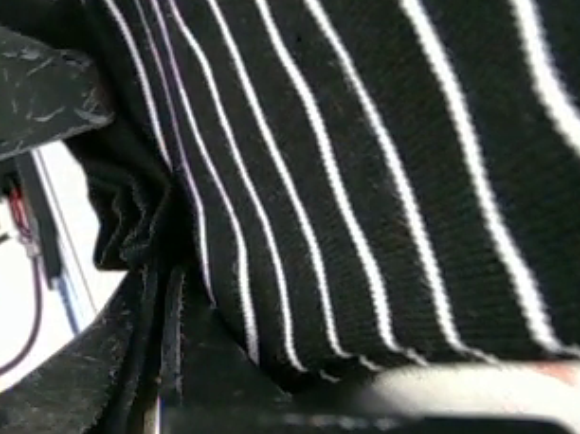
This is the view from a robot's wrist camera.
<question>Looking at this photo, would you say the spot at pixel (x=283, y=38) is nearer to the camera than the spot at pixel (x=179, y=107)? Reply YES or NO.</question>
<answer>YES</answer>
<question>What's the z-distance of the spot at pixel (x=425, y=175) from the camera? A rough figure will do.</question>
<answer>0.08 m</answer>
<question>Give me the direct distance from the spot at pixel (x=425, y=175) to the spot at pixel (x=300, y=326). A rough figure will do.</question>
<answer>0.04 m</answer>
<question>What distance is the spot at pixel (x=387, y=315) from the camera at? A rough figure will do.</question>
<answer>0.09 m</answer>
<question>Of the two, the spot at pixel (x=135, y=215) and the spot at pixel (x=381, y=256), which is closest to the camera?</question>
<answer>The spot at pixel (x=381, y=256)</answer>
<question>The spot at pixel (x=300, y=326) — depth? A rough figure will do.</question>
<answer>0.11 m</answer>
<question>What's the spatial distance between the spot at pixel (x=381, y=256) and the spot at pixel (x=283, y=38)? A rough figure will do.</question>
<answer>0.03 m</answer>
